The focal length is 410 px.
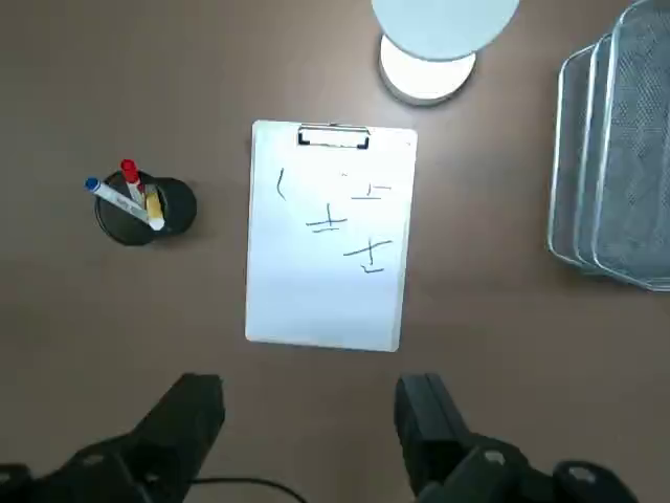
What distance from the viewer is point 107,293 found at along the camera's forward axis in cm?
59.1

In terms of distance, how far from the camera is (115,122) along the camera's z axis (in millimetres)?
556

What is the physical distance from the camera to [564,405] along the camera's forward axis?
0.578 meters

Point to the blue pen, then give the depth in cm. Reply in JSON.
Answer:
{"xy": [110, 196], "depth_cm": 46.9}

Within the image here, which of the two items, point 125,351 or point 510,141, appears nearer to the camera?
point 510,141

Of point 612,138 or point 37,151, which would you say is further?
point 37,151

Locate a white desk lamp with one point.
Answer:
[428,68]

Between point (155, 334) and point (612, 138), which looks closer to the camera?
point (612, 138)

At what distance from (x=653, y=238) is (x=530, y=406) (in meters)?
0.281

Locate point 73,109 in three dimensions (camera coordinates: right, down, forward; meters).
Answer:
(-0.367, -0.203, 0.557)

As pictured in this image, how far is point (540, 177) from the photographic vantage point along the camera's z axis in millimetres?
536

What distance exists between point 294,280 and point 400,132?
0.811 ft

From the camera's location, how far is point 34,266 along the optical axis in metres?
0.591

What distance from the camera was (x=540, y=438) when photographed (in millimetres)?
588

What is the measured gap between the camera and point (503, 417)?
1.921 feet

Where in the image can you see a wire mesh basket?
(619,158)

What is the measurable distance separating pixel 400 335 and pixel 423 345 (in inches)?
1.40

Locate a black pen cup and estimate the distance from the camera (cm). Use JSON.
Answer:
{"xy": [140, 210], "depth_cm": 50.9}

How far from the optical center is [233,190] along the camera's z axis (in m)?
0.561

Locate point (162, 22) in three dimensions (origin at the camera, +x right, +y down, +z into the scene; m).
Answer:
(-0.234, -0.311, 0.535)

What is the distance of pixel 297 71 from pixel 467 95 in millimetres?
226
